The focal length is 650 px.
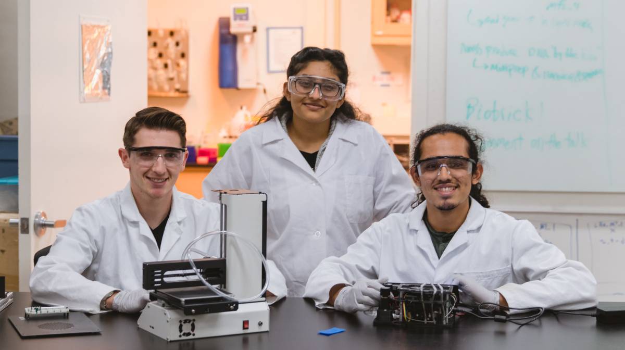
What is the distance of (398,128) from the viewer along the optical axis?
15.3ft

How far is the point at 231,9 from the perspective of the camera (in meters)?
4.80

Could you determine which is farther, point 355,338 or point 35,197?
point 35,197

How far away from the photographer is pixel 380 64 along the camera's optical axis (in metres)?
4.87

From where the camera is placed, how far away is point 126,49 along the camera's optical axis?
2850 millimetres

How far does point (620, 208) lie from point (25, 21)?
7.78ft

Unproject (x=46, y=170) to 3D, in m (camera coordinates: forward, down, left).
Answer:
(2.31, -0.02, 0.95)

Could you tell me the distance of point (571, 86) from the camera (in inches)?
104

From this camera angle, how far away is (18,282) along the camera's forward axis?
247 cm

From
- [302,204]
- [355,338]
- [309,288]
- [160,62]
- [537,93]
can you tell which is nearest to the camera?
[355,338]

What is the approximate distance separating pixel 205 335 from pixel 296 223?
34.7 inches

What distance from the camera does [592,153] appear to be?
264 centimetres

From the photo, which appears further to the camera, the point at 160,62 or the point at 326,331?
the point at 160,62

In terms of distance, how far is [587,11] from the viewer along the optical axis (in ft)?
8.61

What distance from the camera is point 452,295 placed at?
1.51 meters

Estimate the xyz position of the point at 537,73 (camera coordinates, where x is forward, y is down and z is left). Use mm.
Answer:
(2643, -415, -917)

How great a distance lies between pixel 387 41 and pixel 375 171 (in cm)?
247

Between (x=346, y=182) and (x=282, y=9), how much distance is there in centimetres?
304

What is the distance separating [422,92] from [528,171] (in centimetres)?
55

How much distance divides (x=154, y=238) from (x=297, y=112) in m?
0.66

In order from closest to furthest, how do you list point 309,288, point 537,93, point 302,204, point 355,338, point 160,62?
point 355,338 → point 309,288 → point 302,204 → point 537,93 → point 160,62

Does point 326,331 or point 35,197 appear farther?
point 35,197

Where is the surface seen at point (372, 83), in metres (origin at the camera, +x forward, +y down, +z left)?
(4.89, -0.69, -0.45)
